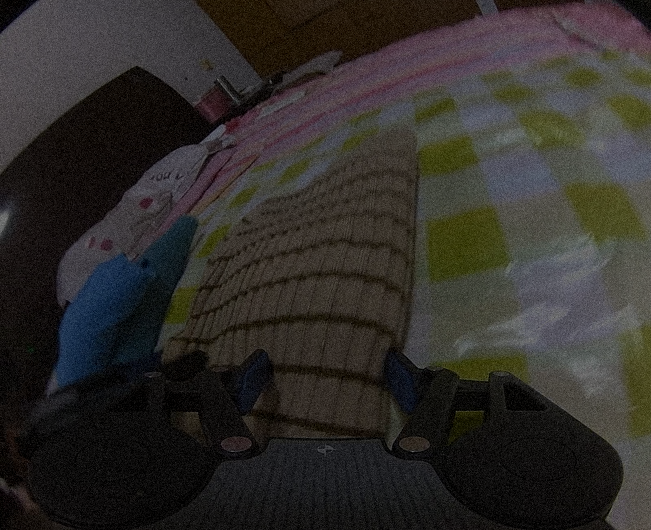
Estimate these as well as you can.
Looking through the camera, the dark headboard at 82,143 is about 31.6 inches away.
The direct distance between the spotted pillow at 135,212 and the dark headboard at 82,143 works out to 23.9 inches.
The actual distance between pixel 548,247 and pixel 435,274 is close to 3.1 inches.
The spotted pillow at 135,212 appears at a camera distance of 25.8 inches.
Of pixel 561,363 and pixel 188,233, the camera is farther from pixel 188,233.
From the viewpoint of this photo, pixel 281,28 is 62.1 inches away.
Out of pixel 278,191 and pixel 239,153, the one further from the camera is pixel 239,153.
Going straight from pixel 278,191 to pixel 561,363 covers 15.6 inches.
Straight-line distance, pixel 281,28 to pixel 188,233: 81.1 inches.
